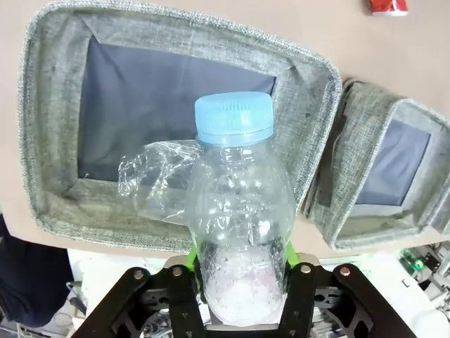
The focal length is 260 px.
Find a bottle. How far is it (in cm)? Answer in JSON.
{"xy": [239, 211], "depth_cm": 10.0}
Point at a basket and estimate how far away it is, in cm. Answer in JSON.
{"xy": [42, 141], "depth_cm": 21.8}
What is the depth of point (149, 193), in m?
0.277
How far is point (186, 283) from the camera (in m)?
0.099
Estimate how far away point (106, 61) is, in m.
0.224
